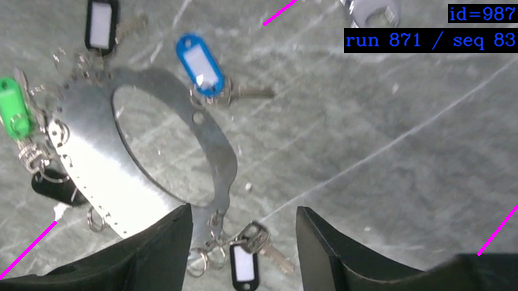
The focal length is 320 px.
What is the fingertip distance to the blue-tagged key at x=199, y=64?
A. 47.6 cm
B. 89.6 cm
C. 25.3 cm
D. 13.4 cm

D

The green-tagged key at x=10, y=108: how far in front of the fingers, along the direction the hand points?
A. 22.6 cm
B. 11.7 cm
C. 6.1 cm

B

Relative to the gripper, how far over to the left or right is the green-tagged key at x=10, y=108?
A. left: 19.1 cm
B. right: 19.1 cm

A

